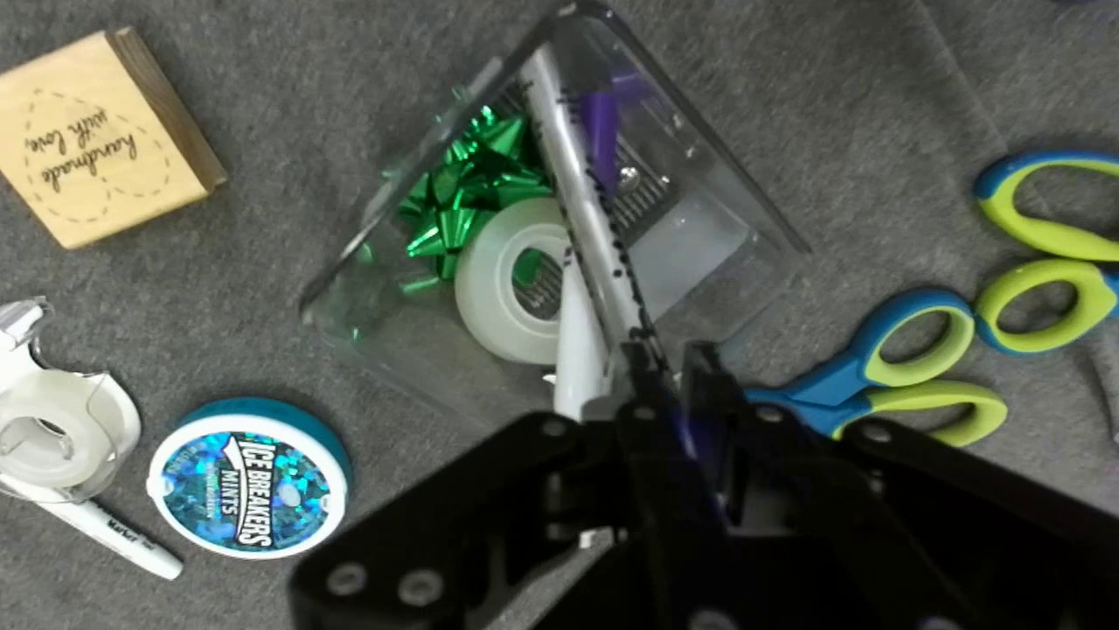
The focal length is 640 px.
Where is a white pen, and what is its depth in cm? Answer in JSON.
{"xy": [83, 514], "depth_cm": 27.8}
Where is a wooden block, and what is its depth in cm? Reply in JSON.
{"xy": [110, 163], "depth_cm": 19.7}
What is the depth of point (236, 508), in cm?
27.1
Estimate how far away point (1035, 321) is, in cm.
27.2
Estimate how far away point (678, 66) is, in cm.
21.8
